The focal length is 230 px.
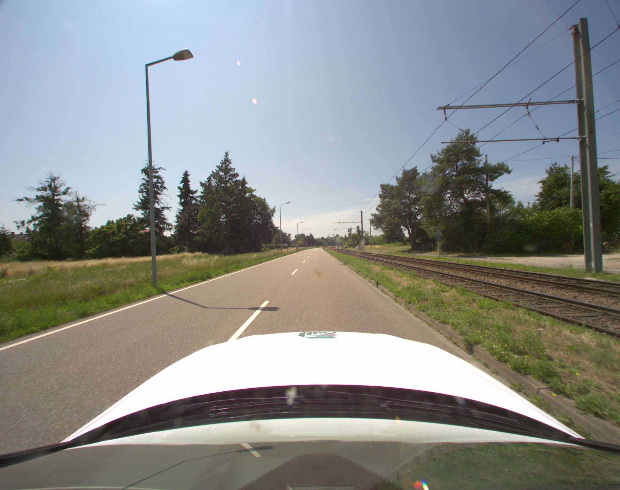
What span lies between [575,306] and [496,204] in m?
26.6

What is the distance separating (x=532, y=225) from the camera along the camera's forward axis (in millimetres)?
25157

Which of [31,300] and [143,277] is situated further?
[143,277]

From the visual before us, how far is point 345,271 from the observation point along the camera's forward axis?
12763 mm

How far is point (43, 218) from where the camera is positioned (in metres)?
48.5

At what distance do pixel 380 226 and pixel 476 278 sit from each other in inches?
1507

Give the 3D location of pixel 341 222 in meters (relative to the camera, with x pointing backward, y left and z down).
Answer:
(-60.28, -7.11, -5.40)

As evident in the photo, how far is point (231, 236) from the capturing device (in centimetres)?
5166

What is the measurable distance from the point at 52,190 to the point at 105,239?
19013mm

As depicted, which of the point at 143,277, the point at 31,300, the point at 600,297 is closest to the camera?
the point at 31,300

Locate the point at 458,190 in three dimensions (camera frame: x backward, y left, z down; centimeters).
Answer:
(-2597, -1610, -584)

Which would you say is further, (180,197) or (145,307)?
(180,197)

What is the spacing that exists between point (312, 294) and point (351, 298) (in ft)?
4.27

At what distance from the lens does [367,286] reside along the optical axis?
817 centimetres

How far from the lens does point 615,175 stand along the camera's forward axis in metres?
26.3

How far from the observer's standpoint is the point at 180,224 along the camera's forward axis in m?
58.1

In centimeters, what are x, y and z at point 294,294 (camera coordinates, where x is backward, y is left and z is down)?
(-714, 62, 154)

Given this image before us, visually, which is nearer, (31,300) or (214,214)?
(31,300)

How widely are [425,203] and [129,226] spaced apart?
184 feet

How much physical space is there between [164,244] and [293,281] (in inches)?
2268

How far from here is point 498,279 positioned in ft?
31.5

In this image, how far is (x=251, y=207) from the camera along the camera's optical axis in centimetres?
6118

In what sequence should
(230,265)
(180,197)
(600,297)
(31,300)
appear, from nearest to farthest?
(31,300)
(600,297)
(230,265)
(180,197)
